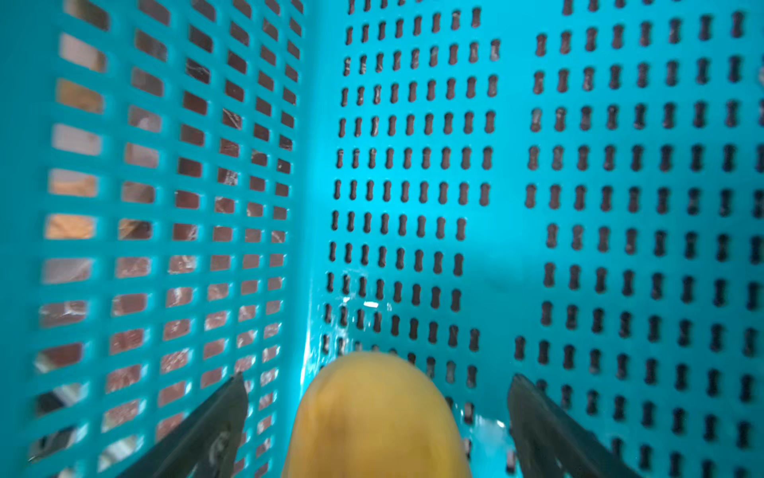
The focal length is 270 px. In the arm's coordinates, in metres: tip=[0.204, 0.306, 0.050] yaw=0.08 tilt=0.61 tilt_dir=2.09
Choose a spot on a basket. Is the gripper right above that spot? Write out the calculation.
Basket: at (465, 186)
Spot straight below the gripper: (377, 389)
Error right in the image: about 0.032 m
Error up in the image: about 0.075 m
Image right, in the arm's axes = (cos(yaw), sin(yaw)) = (cos(0.08), sin(0.08)) = (0.997, 0.080)
Image up, in the arm's axes = (-sin(yaw), cos(yaw)) = (-0.080, 0.997)
Move = error right * image right + error up * image up = 0.032 * (0.997, 0.080) + 0.075 * (-0.080, 0.997) = (0.026, 0.077) m
New position = tip + move = (0.204, 0.306) + (0.026, 0.077) = (0.230, 0.383) m
Distance to move = sqrt(0.026^2 + 0.077^2) = 0.081 m
Lined up (within 0.02 m)? 0.081 >= 0.02, so no
